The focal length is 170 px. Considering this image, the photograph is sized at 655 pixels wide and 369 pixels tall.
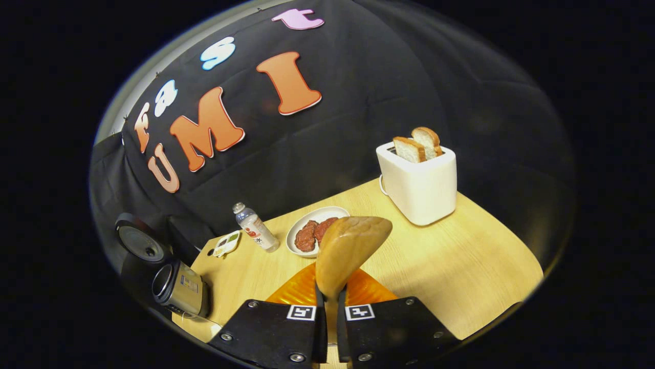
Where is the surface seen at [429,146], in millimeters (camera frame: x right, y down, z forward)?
(195, -91, 266)

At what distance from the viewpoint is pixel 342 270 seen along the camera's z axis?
0.274ft

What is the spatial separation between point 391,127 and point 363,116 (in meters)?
0.12

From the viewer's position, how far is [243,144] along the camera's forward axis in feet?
1.80

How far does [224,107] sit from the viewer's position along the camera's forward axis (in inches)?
18.39

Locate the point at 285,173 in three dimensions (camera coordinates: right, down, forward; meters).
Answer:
(-0.165, -0.062, 0.616)

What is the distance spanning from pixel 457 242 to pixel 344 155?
0.49 meters

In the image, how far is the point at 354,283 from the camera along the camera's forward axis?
97 mm

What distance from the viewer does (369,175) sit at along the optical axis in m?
0.64

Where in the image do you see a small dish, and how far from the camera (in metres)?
(226, 244), 0.571 metres

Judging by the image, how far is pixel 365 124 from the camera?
544 mm

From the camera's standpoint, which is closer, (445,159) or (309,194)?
(445,159)

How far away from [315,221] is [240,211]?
0.741 ft

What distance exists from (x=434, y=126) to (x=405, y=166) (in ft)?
1.56

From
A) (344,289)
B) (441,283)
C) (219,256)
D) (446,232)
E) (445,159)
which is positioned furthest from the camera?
(219,256)

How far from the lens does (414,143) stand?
265 mm

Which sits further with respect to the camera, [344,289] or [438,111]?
[438,111]

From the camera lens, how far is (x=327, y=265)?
0.271 feet
